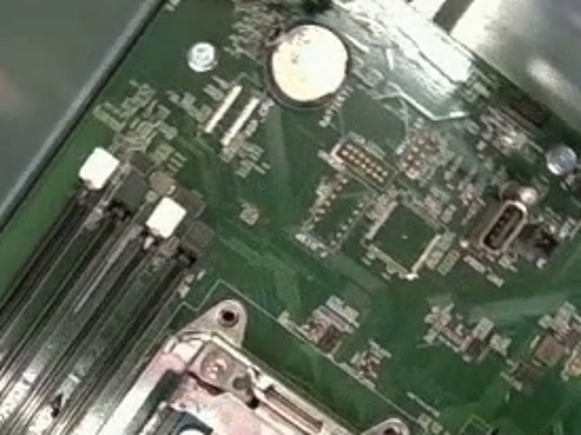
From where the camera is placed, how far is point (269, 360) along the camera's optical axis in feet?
0.755

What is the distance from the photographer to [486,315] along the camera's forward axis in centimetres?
23.7

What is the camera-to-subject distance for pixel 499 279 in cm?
23.8

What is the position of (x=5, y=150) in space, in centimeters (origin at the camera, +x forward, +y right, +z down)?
(18.4, -6.4, -1.5)

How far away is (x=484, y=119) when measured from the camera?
237 millimetres

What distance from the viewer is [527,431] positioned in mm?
239

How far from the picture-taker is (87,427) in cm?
22.2

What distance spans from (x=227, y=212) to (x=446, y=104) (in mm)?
67

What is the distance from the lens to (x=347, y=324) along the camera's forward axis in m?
0.232

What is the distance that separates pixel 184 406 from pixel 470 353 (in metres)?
0.081

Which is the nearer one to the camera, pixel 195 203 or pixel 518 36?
pixel 195 203

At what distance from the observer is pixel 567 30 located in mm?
255

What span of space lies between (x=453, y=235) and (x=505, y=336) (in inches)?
1.27

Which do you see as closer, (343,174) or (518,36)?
(343,174)

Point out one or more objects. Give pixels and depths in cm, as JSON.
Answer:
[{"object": "motherboard socket", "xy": [218, 374], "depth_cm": 22.1}]

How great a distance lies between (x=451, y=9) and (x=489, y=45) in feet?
0.050

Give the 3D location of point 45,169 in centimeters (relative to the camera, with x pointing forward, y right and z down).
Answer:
(22.2, -6.6, -1.3)
